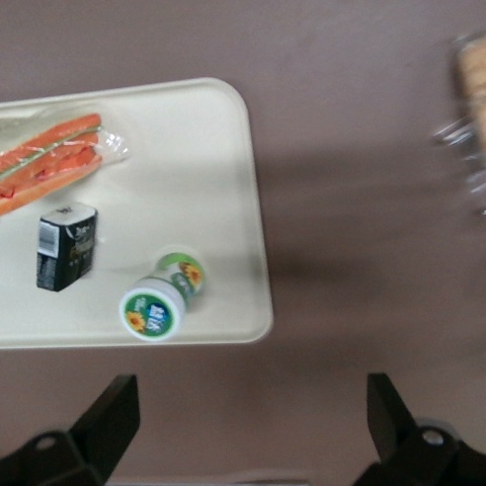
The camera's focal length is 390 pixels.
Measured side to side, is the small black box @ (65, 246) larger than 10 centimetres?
no
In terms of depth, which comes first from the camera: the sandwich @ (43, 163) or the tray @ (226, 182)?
the sandwich
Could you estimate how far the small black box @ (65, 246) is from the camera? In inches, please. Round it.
14 inches
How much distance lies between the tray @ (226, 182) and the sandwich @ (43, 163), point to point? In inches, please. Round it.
6 inches
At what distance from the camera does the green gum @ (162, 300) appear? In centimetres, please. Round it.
33 centimetres
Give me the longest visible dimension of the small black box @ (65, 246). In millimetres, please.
80 millimetres
